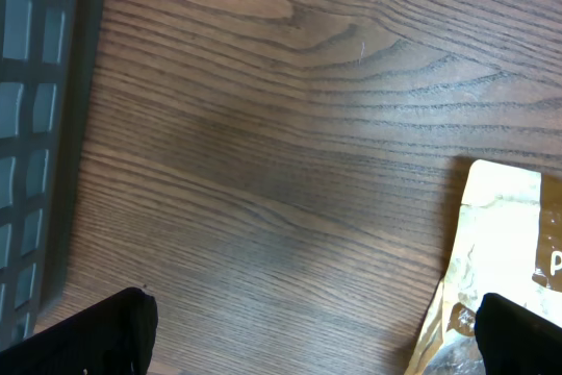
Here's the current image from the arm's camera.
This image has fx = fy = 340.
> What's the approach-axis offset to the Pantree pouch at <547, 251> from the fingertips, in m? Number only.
0.085
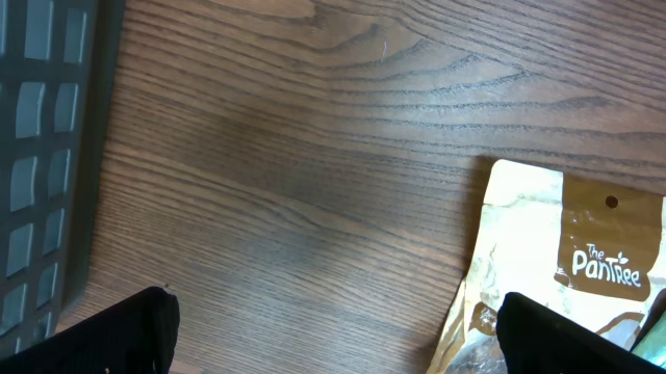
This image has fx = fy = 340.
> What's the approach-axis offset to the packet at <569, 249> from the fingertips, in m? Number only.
0.085
